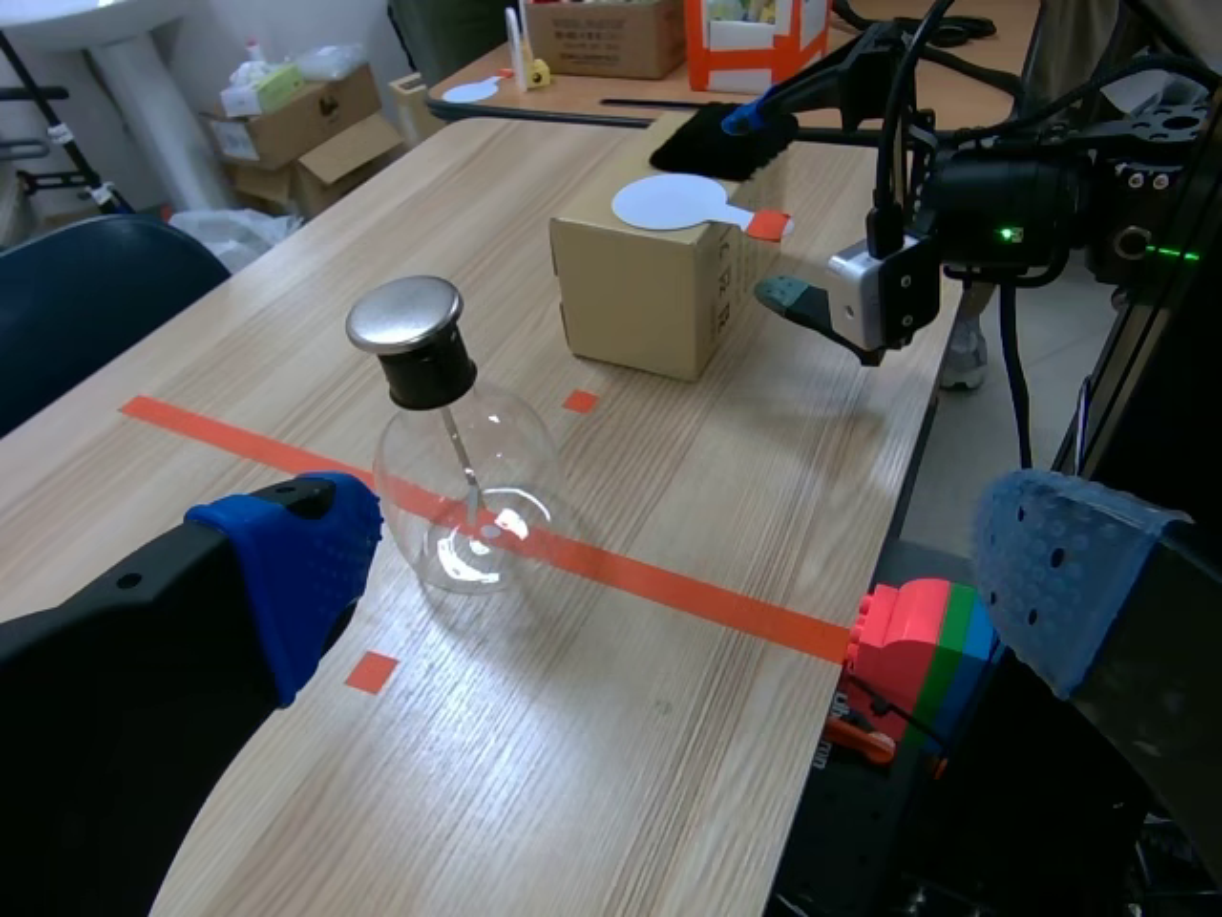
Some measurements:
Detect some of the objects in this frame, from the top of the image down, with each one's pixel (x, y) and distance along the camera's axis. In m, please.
white pedestal sink: [115, 33]; 1.893 m
brown cardboard box: [642, 39]; 0.862 m
orange and white box: [745, 46]; 0.792 m
white plastic bag: [323, 63]; 2.158 m
white paper disc: [485, 88]; 0.932 m
brown cardboard box: [317, 113]; 2.127 m
brown cardboard box: [417, 123]; 2.040 m
black brush: [701, 146]; 0.495 m
brown cardboard box: [333, 169]; 2.138 m
black tripod: [105, 195]; 1.703 m
white paper disc: [667, 201]; 0.459 m
white plastic bag: [237, 239]; 1.999 m
dark blue chair: [73, 298]; 0.609 m
brown cardboard box: [661, 302]; 0.463 m
clear glass bottle: [468, 480]; 0.356 m

